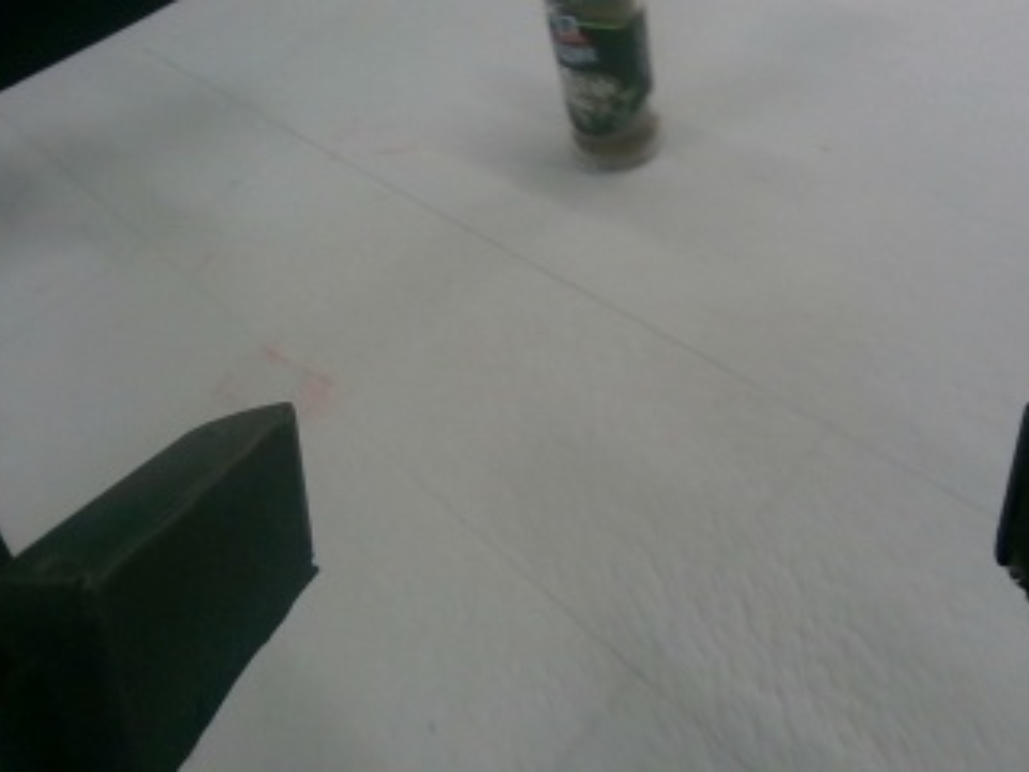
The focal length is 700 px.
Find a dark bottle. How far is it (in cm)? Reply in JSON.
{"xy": [599, 40], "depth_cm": 25.4}
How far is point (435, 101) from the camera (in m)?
0.363
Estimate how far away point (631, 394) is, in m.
0.234
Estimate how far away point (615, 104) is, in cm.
27.7
